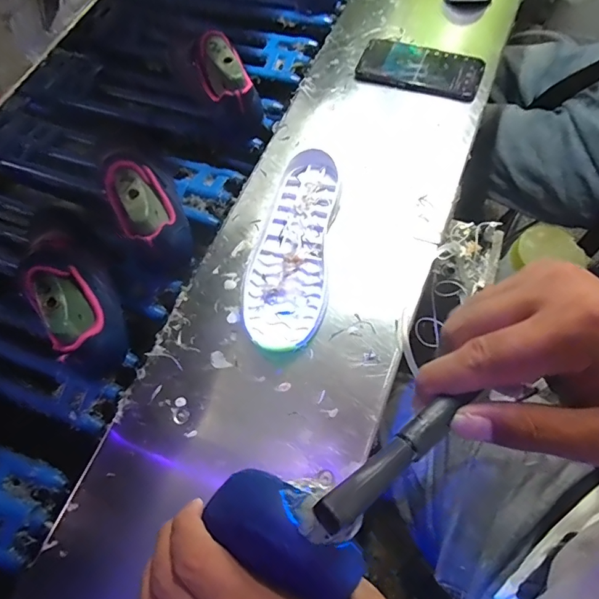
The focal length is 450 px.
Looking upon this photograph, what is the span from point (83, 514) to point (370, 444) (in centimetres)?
29.9

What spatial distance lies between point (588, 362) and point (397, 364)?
25.1 centimetres

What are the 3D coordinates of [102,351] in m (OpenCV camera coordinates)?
(-0.205, 0.054, 0.459)

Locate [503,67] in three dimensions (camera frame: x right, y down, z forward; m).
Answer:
(0.389, -0.442, 0.873)

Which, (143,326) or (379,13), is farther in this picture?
(379,13)

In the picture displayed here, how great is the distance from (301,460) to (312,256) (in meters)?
0.209

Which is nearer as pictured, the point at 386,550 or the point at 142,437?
the point at 142,437

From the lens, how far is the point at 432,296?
1.747ft

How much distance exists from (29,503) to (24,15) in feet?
2.736

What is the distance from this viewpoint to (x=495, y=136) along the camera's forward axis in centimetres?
73.6

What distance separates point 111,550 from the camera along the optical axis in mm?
447

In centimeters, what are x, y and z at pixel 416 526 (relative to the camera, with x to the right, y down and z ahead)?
(14.0, 27.3, 53.7)

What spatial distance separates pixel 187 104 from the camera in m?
0.679

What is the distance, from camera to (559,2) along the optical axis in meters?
0.914

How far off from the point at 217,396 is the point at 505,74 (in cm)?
82.5

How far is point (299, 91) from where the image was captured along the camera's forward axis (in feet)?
2.036

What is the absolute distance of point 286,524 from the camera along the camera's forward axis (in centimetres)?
18.8

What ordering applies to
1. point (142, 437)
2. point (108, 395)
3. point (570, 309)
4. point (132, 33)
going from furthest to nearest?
1. point (132, 33)
2. point (108, 395)
3. point (142, 437)
4. point (570, 309)

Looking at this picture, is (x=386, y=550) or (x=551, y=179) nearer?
(x=551, y=179)

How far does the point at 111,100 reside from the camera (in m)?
0.699

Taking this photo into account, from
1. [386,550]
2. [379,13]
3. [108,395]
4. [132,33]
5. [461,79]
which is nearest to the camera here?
[108,395]

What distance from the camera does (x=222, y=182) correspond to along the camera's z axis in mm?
604

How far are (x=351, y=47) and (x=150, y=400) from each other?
550 millimetres
